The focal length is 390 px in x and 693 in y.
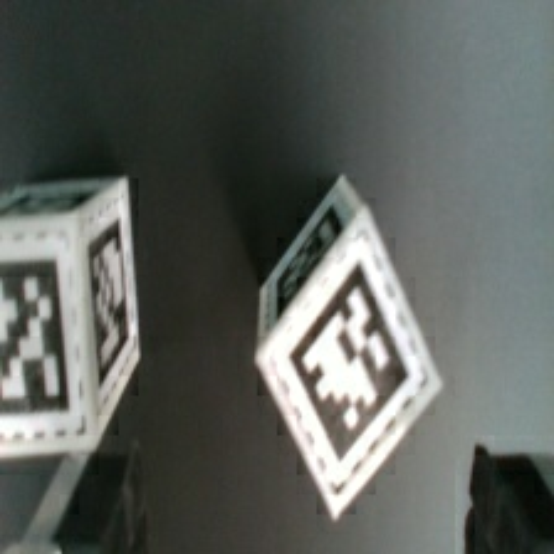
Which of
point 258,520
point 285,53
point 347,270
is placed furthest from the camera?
point 258,520

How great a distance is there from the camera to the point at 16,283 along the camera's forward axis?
3.35 inches

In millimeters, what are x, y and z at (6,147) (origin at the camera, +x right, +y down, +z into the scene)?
(-77, -20, 110)

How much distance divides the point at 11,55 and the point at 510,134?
140mm

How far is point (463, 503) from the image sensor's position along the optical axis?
130mm

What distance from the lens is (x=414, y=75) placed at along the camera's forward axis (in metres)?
0.110

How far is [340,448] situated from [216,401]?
45 millimetres

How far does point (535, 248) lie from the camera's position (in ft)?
0.387

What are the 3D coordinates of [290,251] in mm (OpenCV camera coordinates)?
(3, -3, 114)

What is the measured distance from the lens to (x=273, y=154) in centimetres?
11.2

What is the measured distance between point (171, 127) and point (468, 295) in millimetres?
92

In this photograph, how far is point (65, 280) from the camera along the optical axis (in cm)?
8.5

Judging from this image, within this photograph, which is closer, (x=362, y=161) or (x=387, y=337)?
(x=387, y=337)

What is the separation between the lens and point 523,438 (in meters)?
0.127

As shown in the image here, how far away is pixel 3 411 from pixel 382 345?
3.41 inches

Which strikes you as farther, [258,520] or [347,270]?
[258,520]

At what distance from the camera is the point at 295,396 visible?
0.296 ft

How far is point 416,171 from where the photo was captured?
4.48 inches

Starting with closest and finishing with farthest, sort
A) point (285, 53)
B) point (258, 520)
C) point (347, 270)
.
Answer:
point (347, 270), point (285, 53), point (258, 520)

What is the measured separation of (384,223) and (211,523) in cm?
7.7

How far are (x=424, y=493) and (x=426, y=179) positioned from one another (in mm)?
58

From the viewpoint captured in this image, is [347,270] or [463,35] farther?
[463,35]

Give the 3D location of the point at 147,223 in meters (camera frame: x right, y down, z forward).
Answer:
(-0.039, -0.008, 0.114)
